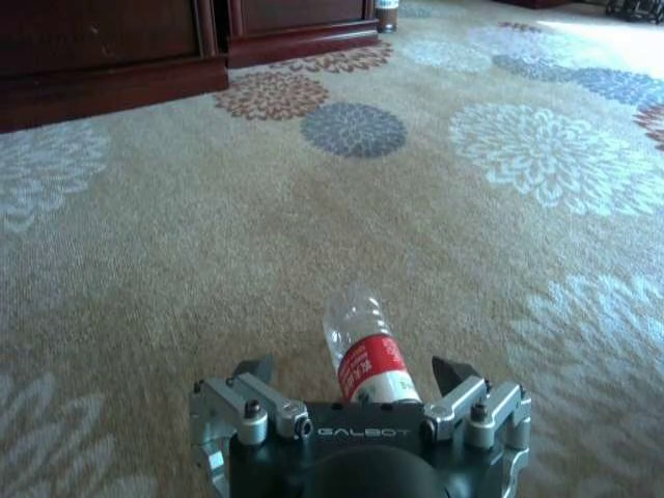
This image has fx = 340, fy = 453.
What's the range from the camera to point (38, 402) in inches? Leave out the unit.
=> 12.6
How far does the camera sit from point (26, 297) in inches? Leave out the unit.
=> 15.9
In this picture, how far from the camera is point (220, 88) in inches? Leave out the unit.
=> 35.1
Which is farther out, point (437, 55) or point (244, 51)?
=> point (437, 55)
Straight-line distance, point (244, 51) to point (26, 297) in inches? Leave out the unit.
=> 31.0
